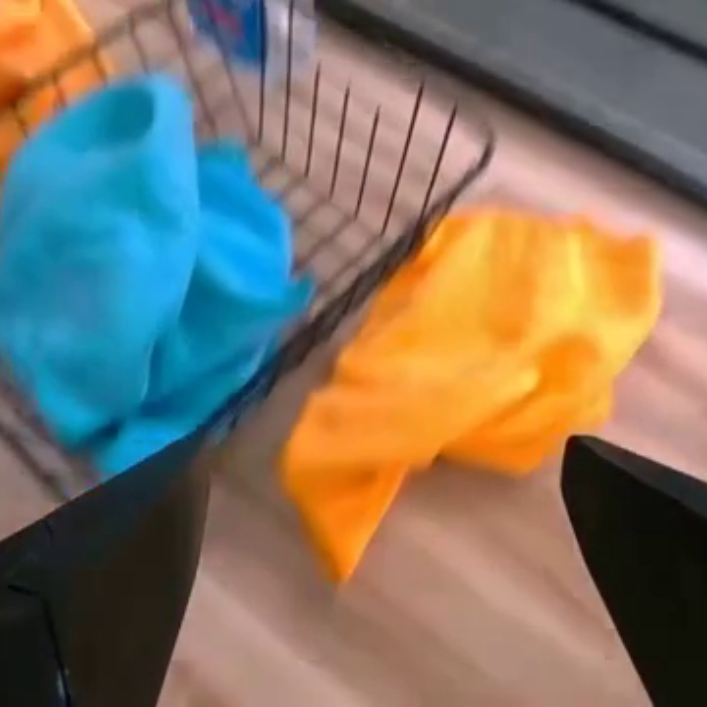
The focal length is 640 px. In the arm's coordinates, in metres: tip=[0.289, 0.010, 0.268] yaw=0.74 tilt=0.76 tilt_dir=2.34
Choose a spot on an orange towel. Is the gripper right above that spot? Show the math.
Orange towel: at (507, 325)
Going straight down, the gripper lands at: (369, 575)
Offset right in the picture ~ 0.094 m
Offset up in the picture ~ 0.154 m
Picture right, in the arm's axes = (cos(yaw), sin(yaw)) = (cos(0.74), sin(0.74)) = (0.738, 0.674)
Picture up, in the arm's axes = (-sin(yaw), cos(yaw)) = (-0.674, 0.738)
Move = offset right * picture right + offset up * picture up = 0.094 * (0.738, 0.674) + 0.154 * (-0.674, 0.738) = (-0.034, 0.177) m
Target = tip + move = (0.289, 0.010) + (-0.034, 0.177) = (0.255, 0.187) m
Distance to move = sqrt((-0.034)**2 + 0.177**2) = 0.180 m
Lined up (within 0.02 m)? 0.180 >= 0.02, so no
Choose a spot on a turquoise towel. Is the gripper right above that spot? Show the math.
Turquoise towel: at (140, 295)
Going straight down, the gripper lands at: (369, 575)
Offset right in the picture ~ -0.115 m
Offset up in the picture ~ 0.127 m
Picture right, in the arm's axes = (cos(yaw), sin(yaw)) = (cos(0.74), sin(0.74)) = (0.738, 0.674)
Picture up, in the arm's axes = (-sin(yaw), cos(yaw)) = (-0.674, 0.738)
Move = offset right * picture right + offset up * picture up = -0.115 * (0.738, 0.674) + 0.127 * (-0.674, 0.738) = (-0.170, 0.016) m
Target = tip + move = (0.289, 0.010) + (-0.170, 0.016) = (0.119, 0.026) m
Distance to move = sqrt((-0.170)**2 + 0.016**2) = 0.171 m
Lined up (within 0.02 m)? 0.171 >= 0.02, so no
